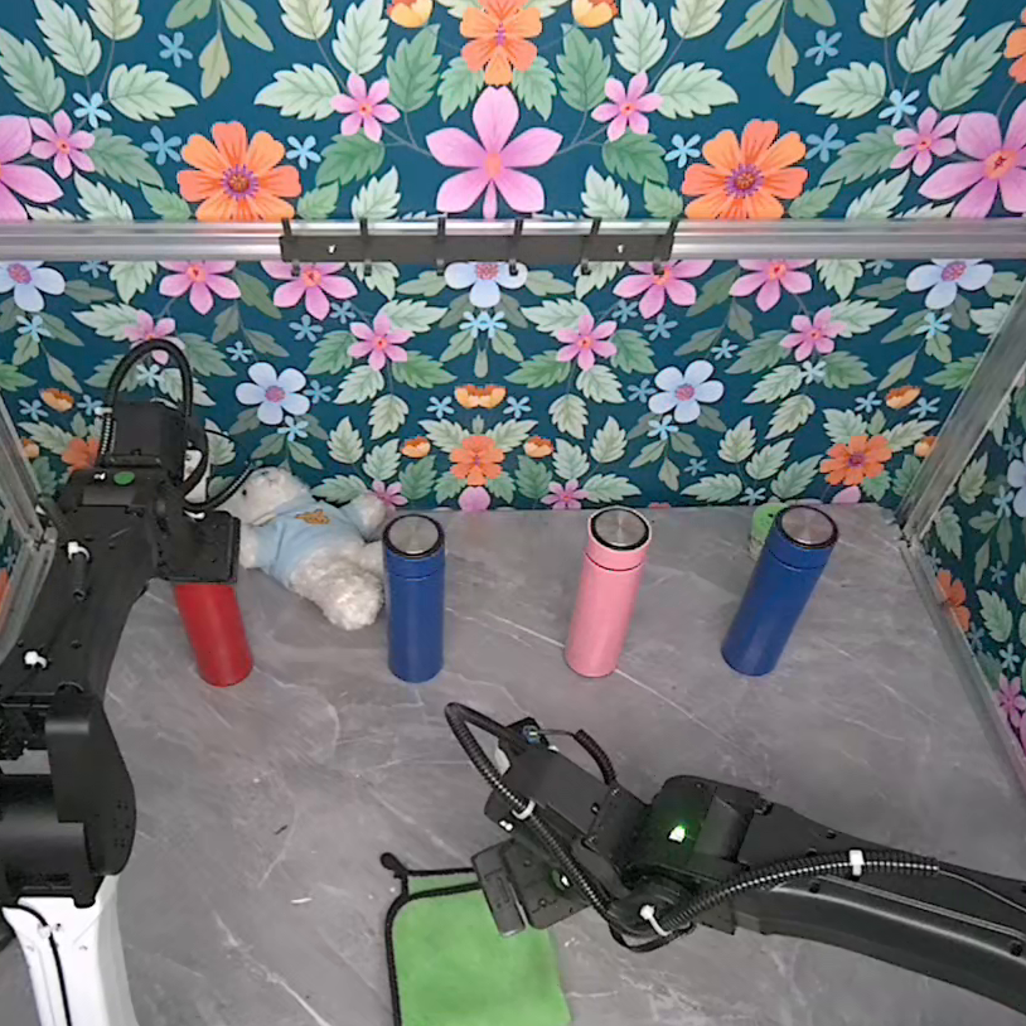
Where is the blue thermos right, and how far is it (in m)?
(780, 587), 0.967 m
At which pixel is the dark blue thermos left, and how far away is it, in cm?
(415, 566), 91.8 cm
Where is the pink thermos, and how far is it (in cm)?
(605, 591), 96.5 cm
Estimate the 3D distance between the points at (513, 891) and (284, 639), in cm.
50.9
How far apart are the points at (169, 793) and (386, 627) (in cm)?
29.1
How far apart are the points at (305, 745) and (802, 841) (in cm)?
60.5
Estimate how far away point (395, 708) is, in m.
1.046
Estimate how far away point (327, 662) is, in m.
1.093
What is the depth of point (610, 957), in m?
0.867
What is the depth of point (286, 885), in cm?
91.7
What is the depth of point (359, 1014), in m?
0.838
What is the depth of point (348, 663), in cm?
108.6
